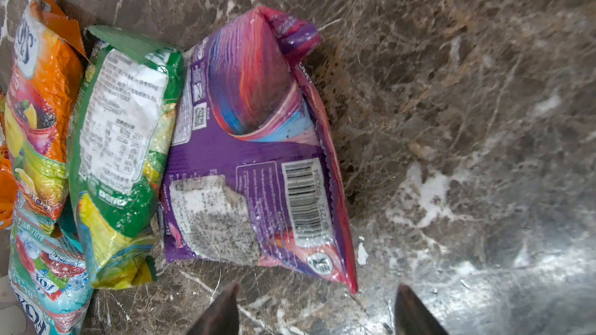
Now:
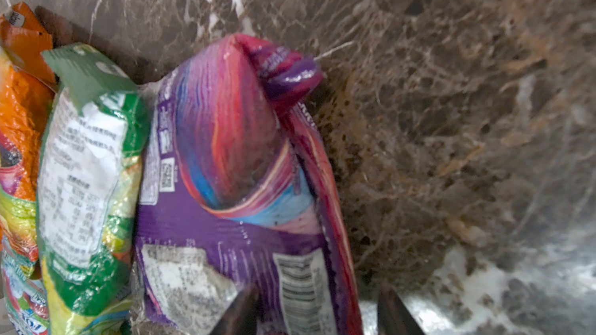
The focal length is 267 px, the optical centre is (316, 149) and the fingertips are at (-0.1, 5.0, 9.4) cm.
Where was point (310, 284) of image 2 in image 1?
[311, 180]
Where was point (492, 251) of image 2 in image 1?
[438, 162]
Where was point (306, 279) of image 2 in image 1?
[308, 176]
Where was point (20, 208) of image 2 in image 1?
[48, 168]
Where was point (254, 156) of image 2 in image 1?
[272, 92]
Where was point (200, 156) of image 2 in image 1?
[229, 96]
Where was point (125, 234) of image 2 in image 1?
[160, 168]
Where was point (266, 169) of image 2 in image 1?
[280, 100]
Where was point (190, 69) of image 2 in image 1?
[221, 34]
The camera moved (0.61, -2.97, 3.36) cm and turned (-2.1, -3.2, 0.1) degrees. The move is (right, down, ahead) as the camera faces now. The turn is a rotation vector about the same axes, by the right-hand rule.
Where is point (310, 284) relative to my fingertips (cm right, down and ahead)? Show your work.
In image 1: (311, 180)
Lens distortion: small
With the camera's turn undone = (311, 180) rotated by (2.1, 3.2, -0.1) degrees = (326, 170)
Shift in y = 170 - 284 = -114 px
Pixels from centre = 170 - 149 = 21 px
Depth = (focal length · move down - pixels from centre · move ahead) / shift = (267 · (-2.97) - 21 · 3.36) / (-114) = (-792.99 - 70.56) / (-114) = -863.55 / (-114) = 7.6 cm
Right of the camera ≈ -0.2 cm
Down from the camera ≈ 3.6 cm
From the fingertips = (right, down, depth) - fingertips = (-0.2, 3.6, 7.6) - (-0.1, 5.0, 9.4) = (-0.1, -1.4, -1.8) cm
Between the fingers? no
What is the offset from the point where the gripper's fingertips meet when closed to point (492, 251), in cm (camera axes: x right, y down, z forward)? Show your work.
In image 1: (438, 162)
Lens distortion: small
With the camera's turn undone = (438, 162) rotated by (2.1, 3.2, -0.1) degrees = (456, 152)
Shift in y = 152 - 251 = -99 px
Pixels from centre = 152 - 149 = 3 px
Depth = (focal length · move down - pixels from centre · move ahead) / shift = (267 · (-2.97) - 3 · 3.36) / (-99) = (-792.99 - 10.08) / (-99) = -803.07 / (-99) = 8.1 cm
Right of the camera ≈ 5.4 cm
Down from the camera ≈ 2.9 cm
From the fingertips = (right, down, depth) - fingertips = (5.4, 2.9, 8.1) - (-0.1, 5.0, 9.4) = (5.5, -2.1, -1.3) cm
Between the fingers? no
